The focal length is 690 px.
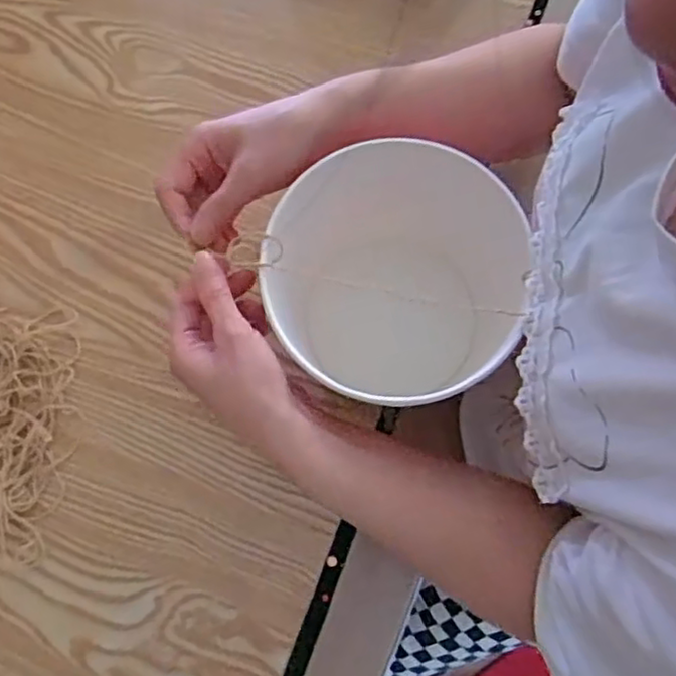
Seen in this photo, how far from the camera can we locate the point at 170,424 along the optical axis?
1.712 feet

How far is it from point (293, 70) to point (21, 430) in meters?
0.369

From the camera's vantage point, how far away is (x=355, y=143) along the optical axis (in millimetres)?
428

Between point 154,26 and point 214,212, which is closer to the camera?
point 214,212

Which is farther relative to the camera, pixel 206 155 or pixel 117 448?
pixel 117 448

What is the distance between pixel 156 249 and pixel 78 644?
0.977 feet

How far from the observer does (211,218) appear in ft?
1.369

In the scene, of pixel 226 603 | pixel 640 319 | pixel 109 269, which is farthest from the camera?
pixel 109 269

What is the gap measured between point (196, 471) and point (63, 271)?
0.649 feet

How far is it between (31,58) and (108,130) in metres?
0.102

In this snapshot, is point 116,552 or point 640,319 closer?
point 640,319

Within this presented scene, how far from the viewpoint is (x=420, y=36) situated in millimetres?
603

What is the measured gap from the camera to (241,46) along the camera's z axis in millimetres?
595

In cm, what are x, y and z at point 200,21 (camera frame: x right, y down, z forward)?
(-12.0, -27.7, 60.2)

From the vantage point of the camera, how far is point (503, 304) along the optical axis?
52.3 centimetres

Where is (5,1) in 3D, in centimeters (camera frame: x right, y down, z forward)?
(-29.4, -29.7, 60.7)

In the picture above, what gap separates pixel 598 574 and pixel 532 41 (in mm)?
352

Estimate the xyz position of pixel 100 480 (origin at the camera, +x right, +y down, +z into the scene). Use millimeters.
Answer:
(-177, 106, 510)

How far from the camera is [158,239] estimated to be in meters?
0.556

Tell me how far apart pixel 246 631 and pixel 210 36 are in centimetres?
48.5

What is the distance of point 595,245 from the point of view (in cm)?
33.9

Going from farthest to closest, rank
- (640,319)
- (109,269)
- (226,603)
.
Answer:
(109,269) > (226,603) > (640,319)

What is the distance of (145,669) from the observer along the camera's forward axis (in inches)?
18.94
